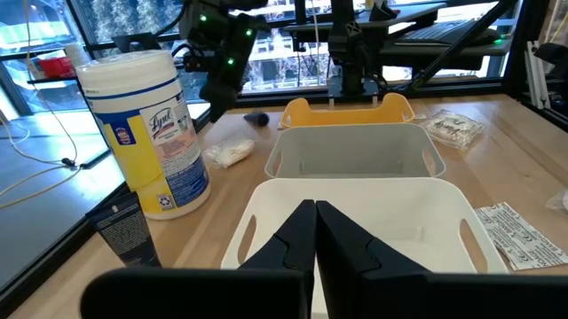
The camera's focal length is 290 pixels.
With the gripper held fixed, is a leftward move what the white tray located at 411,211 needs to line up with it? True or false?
True.
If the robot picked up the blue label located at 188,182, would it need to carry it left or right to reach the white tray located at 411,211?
right
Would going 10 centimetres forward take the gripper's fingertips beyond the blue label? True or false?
False.
